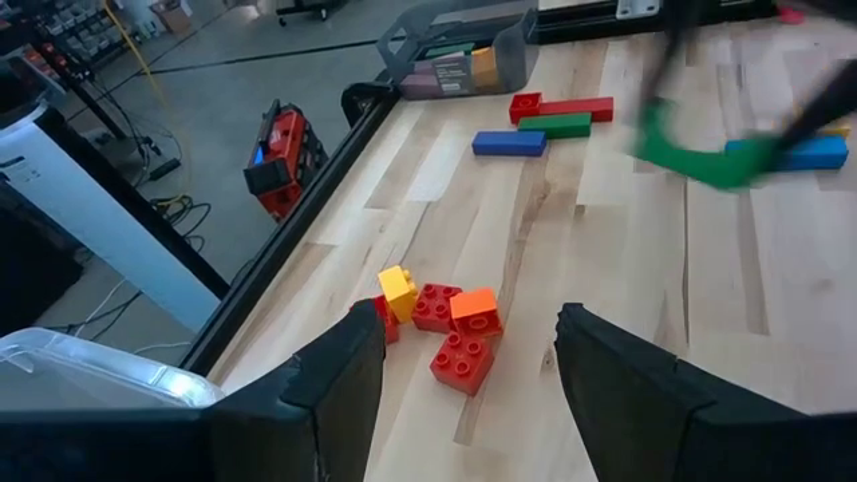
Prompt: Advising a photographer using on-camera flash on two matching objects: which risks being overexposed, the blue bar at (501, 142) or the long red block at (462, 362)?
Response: the long red block

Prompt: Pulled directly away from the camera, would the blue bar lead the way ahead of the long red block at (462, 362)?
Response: yes

